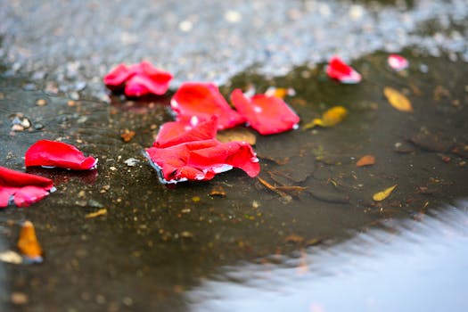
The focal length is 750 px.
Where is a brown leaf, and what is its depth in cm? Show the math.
Position in the image: (29, 242)
Endpoints: (24, 222), (34, 259)
Span in pixels = √((34 - 24)² + (259 - 222)²) = 38 px
Actual span ≈ 1.6 cm
Depth = focal length × actual span / span in pixels = 750 × 1.6 / 38 = 31.6 cm
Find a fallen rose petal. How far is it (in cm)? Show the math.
Position in the image: (201, 160)
Endpoints: (151, 162), (257, 158)
Span in pixels = √((257 - 151)² + (162 - 158)²) = 106 px
Actual span ≈ 4.9 cm
Depth = focal length × actual span / span in pixels = 750 × 4.9 / 106 = 34.7 cm
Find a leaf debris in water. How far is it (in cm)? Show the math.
Position in the image: (329, 118)
Endpoints: (304, 128), (347, 110)
Span in pixels = √((347 - 304)² + (128 - 110)²) = 47 px
Actual span ≈ 2.6 cm
Depth = focal length × actual span / span in pixels = 750 × 2.6 / 47 = 41.5 cm
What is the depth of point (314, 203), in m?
0.345
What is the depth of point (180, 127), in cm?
37.6
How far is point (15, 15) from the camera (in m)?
0.462
